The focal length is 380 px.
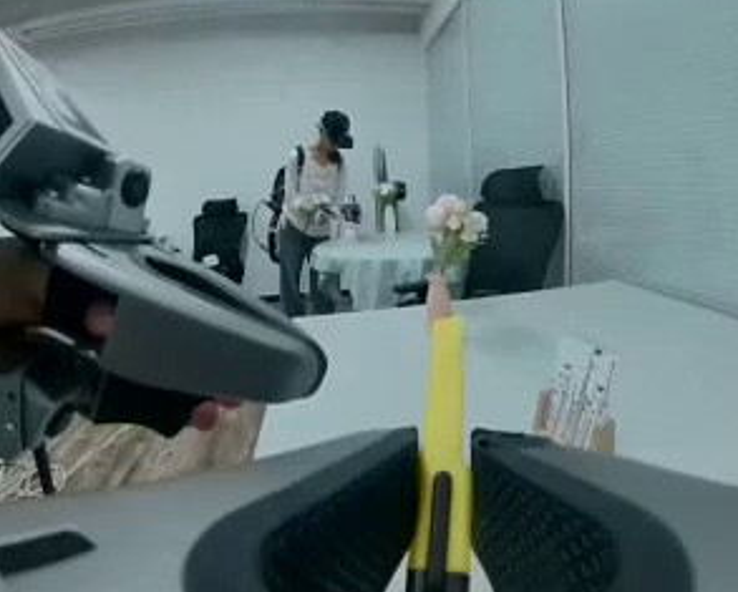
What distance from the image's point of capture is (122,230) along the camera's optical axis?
16.4cm

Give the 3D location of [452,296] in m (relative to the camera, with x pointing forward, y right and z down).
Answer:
(1.824, 0.402, 0.004)

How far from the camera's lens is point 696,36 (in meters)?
0.594

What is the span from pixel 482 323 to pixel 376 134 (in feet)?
10.156

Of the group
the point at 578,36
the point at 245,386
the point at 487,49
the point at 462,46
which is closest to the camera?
the point at 245,386

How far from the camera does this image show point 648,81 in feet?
2.620

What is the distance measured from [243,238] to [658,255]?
3.371 metres

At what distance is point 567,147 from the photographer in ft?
4.126

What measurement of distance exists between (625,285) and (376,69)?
3.303m

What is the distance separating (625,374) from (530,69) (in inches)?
58.96

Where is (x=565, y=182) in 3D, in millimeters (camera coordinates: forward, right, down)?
(1310, 766, -438)

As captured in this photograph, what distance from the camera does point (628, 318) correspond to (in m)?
0.780

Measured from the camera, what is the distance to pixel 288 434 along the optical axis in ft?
1.746

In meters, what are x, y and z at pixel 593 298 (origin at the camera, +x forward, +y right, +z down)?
(0.951, 0.625, 0.021)

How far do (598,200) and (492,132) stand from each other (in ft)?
3.320

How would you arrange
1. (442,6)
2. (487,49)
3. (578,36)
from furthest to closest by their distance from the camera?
1. (442,6)
2. (487,49)
3. (578,36)

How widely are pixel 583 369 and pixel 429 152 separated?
3.350m

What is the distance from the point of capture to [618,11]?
829 mm

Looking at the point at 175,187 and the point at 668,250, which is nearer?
the point at 668,250

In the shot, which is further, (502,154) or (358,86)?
(358,86)

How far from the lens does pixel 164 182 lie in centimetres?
354.6

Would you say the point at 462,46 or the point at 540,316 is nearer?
the point at 540,316

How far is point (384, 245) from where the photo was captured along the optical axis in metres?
2.148
